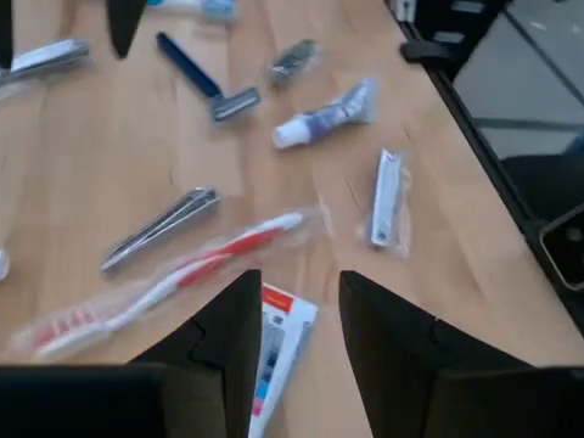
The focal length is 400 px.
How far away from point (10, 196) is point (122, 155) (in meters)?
0.069

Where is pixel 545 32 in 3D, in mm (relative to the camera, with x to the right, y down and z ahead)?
(1550, -1145, 2506)

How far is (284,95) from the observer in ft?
1.068

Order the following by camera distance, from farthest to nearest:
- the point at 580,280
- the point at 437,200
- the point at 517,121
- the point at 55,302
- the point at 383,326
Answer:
the point at 517,121, the point at 437,200, the point at 580,280, the point at 55,302, the point at 383,326

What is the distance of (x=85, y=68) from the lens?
29.2cm

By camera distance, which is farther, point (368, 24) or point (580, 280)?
point (368, 24)

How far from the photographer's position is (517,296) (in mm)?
260

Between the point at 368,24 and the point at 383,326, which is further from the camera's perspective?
the point at 368,24

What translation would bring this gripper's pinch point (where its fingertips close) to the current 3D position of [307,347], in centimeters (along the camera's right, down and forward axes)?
(0.5, 4.7, 9.8)

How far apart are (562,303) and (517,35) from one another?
2669mm

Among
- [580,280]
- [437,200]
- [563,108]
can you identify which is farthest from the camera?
[563,108]

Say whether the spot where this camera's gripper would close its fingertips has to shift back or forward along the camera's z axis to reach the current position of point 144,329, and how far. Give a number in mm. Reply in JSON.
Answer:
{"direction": "forward", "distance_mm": 83}

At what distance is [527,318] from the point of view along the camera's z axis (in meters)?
0.251

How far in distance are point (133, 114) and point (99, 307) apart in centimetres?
14.5

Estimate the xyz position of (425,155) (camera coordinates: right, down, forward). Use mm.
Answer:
(105, -51, 321)

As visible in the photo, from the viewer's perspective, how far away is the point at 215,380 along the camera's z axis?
55 mm

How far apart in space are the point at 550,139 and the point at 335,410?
2.020 metres

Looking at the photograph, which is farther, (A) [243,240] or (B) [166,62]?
(B) [166,62]

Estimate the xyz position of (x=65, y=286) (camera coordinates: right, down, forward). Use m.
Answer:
(-0.117, 0.035, 0.196)

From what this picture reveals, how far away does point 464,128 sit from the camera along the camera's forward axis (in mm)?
354

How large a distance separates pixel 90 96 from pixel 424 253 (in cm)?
25.8

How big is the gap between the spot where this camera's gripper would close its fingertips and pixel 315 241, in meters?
0.139

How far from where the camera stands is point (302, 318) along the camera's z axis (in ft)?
0.702

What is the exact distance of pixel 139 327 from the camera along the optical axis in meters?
0.193

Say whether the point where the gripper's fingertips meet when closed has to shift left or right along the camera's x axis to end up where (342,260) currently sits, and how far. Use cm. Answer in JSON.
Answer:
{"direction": "right", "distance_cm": 2.8}

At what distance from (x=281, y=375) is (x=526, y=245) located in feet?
0.676

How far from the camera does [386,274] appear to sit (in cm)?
24.6
